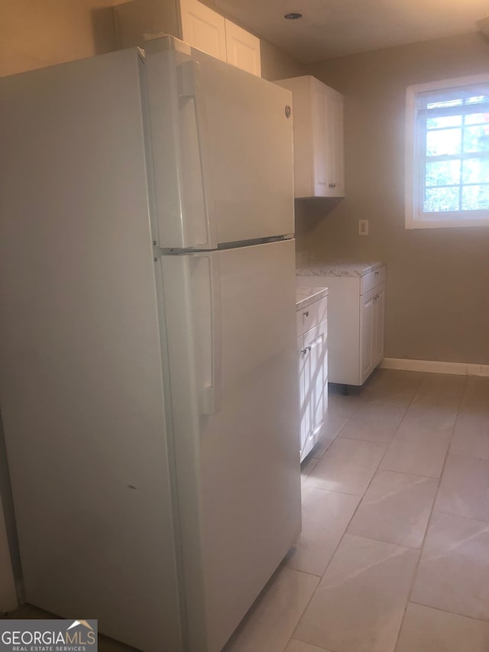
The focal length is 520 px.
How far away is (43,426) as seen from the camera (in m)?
1.60

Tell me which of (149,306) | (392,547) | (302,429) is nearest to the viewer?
(149,306)

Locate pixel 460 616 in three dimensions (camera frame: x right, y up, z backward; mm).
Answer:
(711, -956, -1708)

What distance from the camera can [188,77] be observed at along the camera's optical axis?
4.00 ft

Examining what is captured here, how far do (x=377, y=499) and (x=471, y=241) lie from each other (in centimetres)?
222

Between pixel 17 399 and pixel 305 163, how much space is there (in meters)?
2.46

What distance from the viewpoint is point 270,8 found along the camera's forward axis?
112 inches

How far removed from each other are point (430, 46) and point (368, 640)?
3.67 metres

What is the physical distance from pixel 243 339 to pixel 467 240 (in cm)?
286

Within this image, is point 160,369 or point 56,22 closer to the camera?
point 160,369

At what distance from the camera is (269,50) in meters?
3.38

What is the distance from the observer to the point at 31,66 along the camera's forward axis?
1656 mm

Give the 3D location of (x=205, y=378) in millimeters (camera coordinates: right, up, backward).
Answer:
(-102, -139, -1368)

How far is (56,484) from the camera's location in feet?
5.32

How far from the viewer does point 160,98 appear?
1214mm

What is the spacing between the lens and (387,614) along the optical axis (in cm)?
174

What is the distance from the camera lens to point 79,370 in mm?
1490

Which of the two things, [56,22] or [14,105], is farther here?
[56,22]

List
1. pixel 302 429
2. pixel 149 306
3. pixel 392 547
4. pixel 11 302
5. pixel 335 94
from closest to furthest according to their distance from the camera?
pixel 149 306
pixel 11 302
pixel 392 547
pixel 302 429
pixel 335 94

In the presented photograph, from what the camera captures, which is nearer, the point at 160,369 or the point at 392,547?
the point at 160,369

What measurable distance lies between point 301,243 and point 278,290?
2489 mm

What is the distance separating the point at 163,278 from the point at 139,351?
211mm

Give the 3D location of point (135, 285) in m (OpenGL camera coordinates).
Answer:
(-0.28, 0.10, -1.33)
